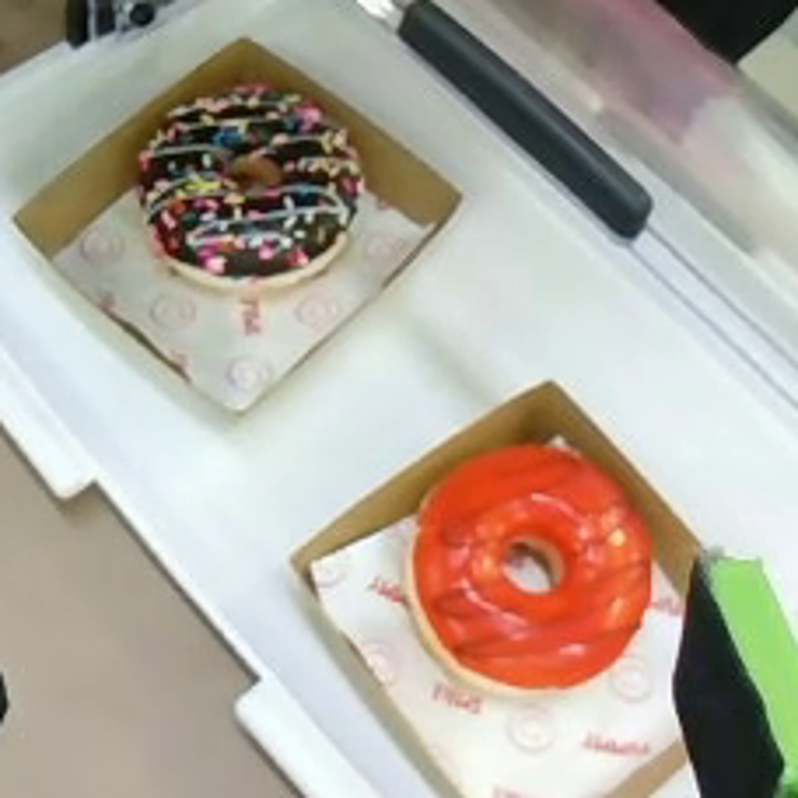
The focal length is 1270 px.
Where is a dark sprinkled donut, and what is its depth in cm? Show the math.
Location: (250, 176)
Opposite edges: (141, 183), (362, 183)
Span in the image = 362 - 141 = 221 px
True span ≈ 9.1 cm
Depth = focal length × true span / span in the image = 1270 × 9.1 / 221 = 52.3 cm
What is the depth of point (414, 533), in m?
0.458
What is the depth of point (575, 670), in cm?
42.8
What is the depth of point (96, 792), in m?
0.421
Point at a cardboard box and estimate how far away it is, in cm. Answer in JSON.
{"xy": [537, 418], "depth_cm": 48.4}
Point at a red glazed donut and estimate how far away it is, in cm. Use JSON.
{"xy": [537, 505], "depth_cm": 45.0}
